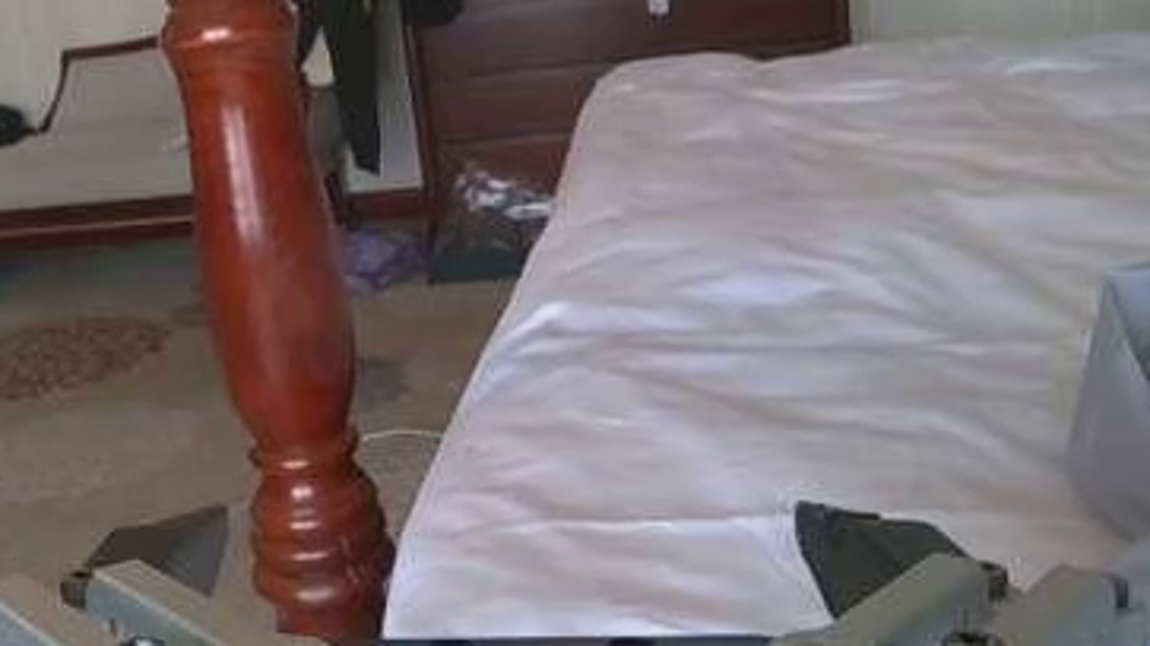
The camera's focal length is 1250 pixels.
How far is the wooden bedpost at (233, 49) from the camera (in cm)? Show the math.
Actual size: about 7.7 cm
Edge pixels: (174, 60), (292, 39)
Apparent size = sqrt((292 - 174)^2 + (60 - 39)^2) = 120 px
Distance from the camera = focal length * actual size / apparent size = 1250 * 7.7 / 120 = 80.2 cm
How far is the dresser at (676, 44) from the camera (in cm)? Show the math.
Actual size: about 114.2 cm
Edge pixels: (414, 78), (848, 23)
Apparent size = sqrt((848 - 414)^2 + (78 - 23)^2) = 437 px
Distance from the camera = focal length * actual size / apparent size = 1250 * 114.2 / 437 = 326.7 cm
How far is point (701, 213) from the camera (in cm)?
95.8
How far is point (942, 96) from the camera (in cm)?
137.3
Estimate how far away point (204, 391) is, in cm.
261.1
